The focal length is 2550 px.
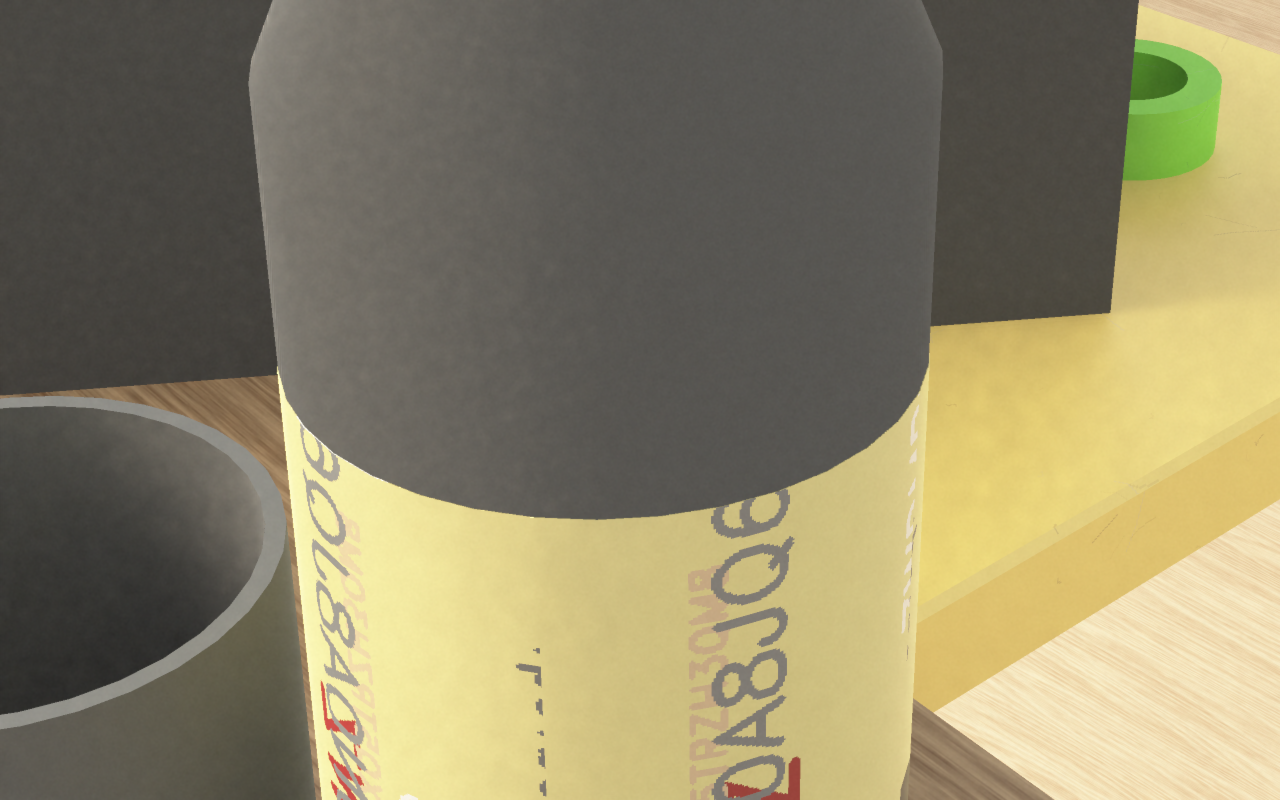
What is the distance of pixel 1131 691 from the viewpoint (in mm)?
1538

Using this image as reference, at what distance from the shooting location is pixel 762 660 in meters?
0.281

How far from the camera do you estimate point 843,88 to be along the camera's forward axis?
25.6 cm

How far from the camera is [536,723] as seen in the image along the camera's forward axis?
0.281m

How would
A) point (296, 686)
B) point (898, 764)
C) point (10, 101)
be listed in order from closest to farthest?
point (898, 764), point (296, 686), point (10, 101)

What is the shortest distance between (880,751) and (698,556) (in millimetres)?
49

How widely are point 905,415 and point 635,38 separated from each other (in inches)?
2.40

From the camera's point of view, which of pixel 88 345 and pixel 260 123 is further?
pixel 88 345

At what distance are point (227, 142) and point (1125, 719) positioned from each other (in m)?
1.059

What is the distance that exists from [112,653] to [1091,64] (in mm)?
272

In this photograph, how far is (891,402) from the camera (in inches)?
11.00

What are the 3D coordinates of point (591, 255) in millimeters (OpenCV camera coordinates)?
(-5, -14, 250)

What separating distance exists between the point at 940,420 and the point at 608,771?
29.5 cm

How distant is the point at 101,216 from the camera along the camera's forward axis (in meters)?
0.563

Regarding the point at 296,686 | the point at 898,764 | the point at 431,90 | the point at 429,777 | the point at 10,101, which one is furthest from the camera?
the point at 10,101

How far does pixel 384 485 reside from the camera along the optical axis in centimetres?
27.4

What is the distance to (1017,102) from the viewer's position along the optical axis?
0.576 m

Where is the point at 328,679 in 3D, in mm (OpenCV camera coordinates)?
(-37, 33, 301)

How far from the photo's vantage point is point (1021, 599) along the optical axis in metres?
0.529

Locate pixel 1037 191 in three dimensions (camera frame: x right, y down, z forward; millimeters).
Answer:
(92, -48, 588)

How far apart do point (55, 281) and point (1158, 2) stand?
2.018m

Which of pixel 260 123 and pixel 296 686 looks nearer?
pixel 260 123

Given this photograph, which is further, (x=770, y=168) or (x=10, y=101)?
(x=10, y=101)
